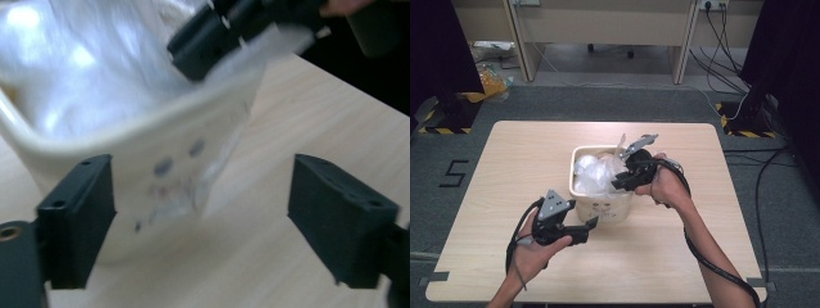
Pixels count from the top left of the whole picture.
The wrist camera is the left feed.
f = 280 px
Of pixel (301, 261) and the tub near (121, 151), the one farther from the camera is pixel (301, 261).
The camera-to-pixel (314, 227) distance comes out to 9 cm.
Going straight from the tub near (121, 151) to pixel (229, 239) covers 16 cm.
